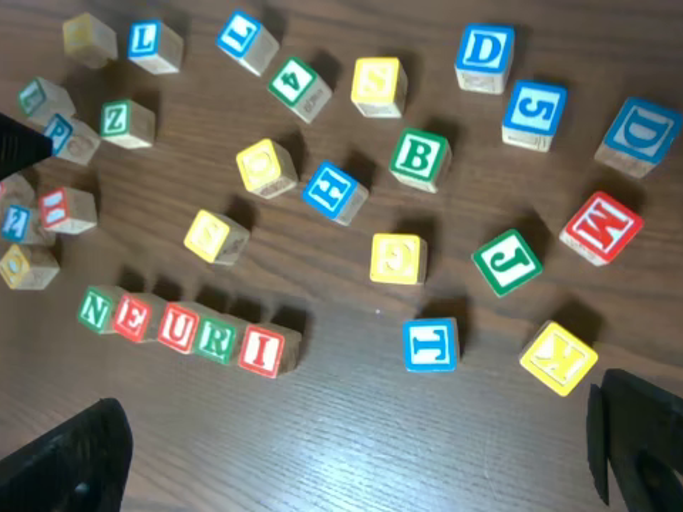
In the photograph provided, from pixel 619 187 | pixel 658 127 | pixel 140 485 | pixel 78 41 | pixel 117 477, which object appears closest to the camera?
pixel 117 477

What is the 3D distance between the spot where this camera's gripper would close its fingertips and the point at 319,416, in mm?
248

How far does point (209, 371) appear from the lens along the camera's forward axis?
1.191 ft

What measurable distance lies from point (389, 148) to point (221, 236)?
13.7 centimetres

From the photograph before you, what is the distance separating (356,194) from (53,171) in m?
0.316

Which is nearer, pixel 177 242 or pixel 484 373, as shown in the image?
pixel 484 373

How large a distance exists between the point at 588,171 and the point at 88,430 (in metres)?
0.296

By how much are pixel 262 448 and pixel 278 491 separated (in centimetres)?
3.2

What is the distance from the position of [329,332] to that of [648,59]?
0.886 ft

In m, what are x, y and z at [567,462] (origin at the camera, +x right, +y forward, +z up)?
(0.136, 0.274, -0.124)

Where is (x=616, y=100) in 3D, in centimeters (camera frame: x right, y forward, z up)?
(17.2, 28.2, 9.7)

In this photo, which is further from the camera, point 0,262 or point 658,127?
point 0,262

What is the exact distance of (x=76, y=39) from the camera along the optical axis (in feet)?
1.323

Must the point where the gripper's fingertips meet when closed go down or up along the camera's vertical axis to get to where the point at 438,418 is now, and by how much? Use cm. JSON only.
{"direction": "down", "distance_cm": 7.2}

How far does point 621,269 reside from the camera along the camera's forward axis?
0.273 meters

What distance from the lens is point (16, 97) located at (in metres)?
0.468

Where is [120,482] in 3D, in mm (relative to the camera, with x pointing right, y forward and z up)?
(-45, 93, -46)

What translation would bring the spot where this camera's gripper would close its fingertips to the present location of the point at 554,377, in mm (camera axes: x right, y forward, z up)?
(117, 158, -33)

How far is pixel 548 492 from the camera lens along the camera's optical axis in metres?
0.275

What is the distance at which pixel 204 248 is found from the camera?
33.9 cm

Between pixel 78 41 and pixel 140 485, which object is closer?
pixel 140 485

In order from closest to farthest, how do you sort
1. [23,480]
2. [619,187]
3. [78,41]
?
[23,480], [619,187], [78,41]

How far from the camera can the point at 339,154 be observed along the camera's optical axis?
342 millimetres

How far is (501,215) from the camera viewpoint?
0.299 metres

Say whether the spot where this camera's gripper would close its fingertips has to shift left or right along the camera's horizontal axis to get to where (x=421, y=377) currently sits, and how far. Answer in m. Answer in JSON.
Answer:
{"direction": "right", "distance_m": 0.053}

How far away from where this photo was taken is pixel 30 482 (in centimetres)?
6.8

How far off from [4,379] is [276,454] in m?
0.292
